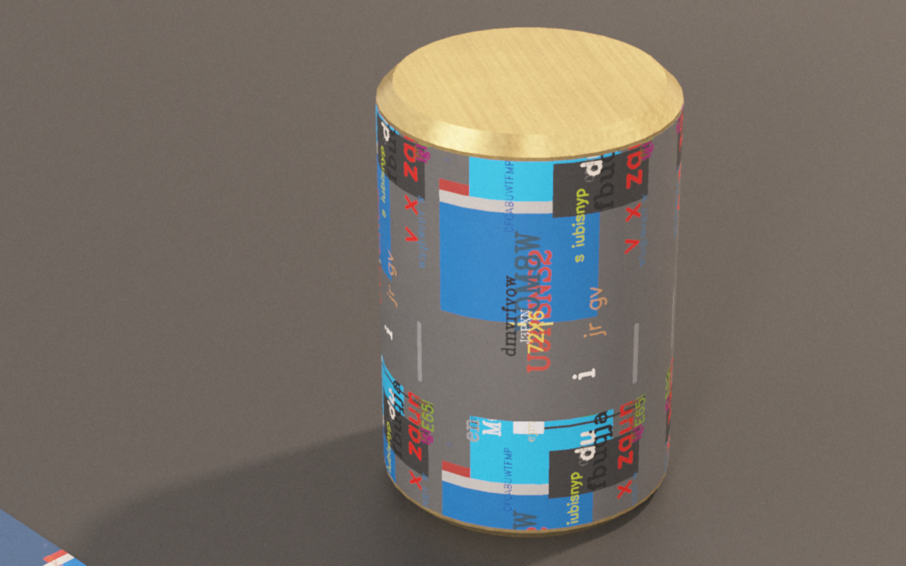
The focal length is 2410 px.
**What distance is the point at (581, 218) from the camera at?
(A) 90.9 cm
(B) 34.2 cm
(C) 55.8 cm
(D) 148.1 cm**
C

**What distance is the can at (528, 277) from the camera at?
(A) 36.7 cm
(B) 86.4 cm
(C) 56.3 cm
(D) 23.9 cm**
C

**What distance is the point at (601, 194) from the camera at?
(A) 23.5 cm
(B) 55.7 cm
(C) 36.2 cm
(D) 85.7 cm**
B

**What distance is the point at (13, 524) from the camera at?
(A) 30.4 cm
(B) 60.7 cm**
B

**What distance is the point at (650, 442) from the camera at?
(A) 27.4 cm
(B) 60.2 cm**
B

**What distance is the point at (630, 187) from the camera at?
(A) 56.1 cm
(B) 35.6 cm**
A

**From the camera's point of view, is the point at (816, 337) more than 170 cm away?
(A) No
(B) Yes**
A

